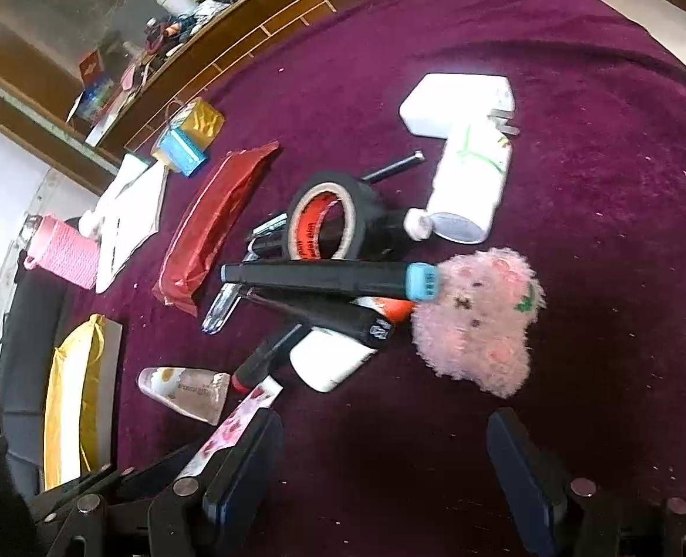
I'd like to know which is nearer the camera: the point at (513, 348) or the point at (102, 385).
the point at (513, 348)
How far from the point at (642, 326) is the burgundy velvet tablecloth at pixel (643, 219)?
5.4 cm
farther from camera: the point at (160, 190) or the point at (441, 459)?
the point at (160, 190)
Is the point at (502, 181) nearer to the point the photo was taken from than the point at (642, 326)? Return a boolean.
false
